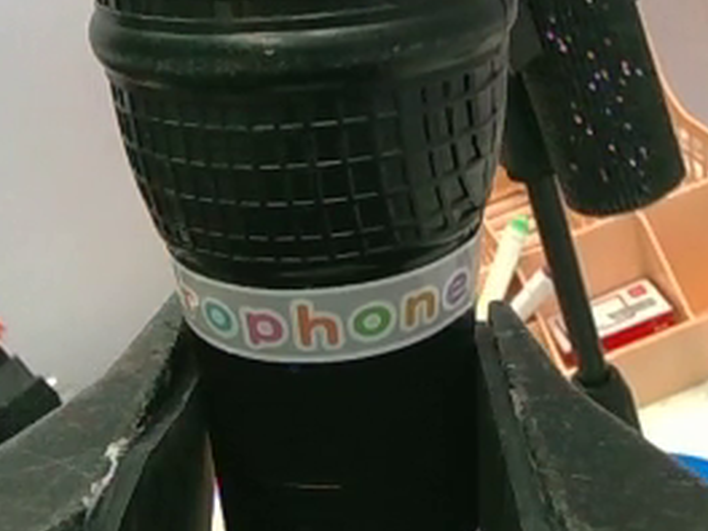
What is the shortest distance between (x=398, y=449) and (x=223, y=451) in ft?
0.068

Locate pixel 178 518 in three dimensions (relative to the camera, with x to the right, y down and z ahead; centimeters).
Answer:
(-1.9, 2.8, 12.1)

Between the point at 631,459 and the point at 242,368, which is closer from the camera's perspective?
the point at 631,459

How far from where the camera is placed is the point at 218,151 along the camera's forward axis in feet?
0.323

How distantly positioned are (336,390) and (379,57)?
0.036 metres

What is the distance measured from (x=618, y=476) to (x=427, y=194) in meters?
0.034

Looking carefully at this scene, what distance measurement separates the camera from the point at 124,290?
87.5 cm

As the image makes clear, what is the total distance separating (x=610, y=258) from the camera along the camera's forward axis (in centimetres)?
63.1

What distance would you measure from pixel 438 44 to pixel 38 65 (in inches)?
29.56

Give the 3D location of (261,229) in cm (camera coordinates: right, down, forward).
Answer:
(-0.9, -0.4, 10.2)

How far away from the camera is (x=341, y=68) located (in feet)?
0.306

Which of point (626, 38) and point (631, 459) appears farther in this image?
point (626, 38)

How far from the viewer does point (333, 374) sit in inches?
4.35

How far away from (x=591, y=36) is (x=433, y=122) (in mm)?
205

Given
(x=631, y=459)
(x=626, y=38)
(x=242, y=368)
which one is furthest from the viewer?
(x=626, y=38)

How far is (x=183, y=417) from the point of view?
119 millimetres

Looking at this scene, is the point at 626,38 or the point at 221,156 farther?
the point at 626,38

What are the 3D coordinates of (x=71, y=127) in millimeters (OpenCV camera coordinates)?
(-218, -108, 818)

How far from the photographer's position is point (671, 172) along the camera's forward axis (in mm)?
309

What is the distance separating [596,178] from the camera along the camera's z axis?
306mm

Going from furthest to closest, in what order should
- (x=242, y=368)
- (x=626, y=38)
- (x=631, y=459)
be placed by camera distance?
(x=626, y=38) → (x=242, y=368) → (x=631, y=459)

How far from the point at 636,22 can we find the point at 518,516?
233 millimetres

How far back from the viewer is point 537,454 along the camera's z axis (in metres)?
0.095
